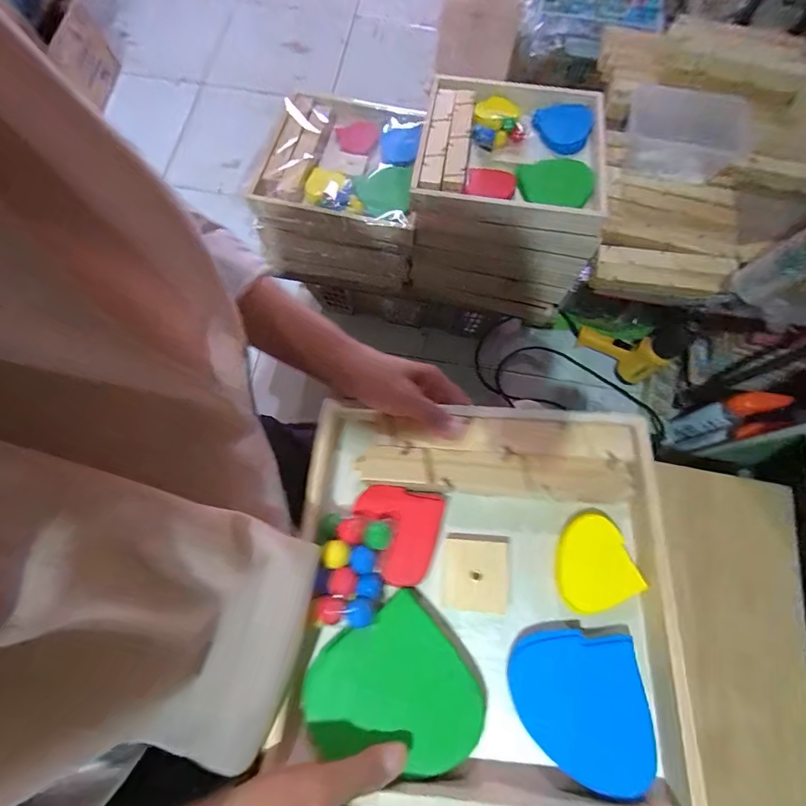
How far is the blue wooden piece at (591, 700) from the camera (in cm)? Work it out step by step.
Edges: (612, 626), (612, 801)
Real size ≈ 11.8 cm
Size in the image = 801 - 626 = 175 px
Focal length ≈ 410 px
Depth = focal length × real size / size in the image = 410 × 11.8 / 175 = 27.6 cm
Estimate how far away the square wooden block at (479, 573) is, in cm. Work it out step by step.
Edges: (475, 535), (475, 612)
Real size ≈ 5.9 cm
Size in the image = 612 - 535 = 77 px
Depth = focal length × real size / size in the image = 410 × 5.9 / 77 = 31.4 cm
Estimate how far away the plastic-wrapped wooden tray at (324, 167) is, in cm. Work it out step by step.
Edges: (262, 153), (411, 176)
Real size ≈ 25.7 cm
Size in the image = √((411 - 262)² + (176 - 153)²) = 151 px
Depth = focal length × real size / size in the image = 410 × 25.7 / 151 = 69.8 cm
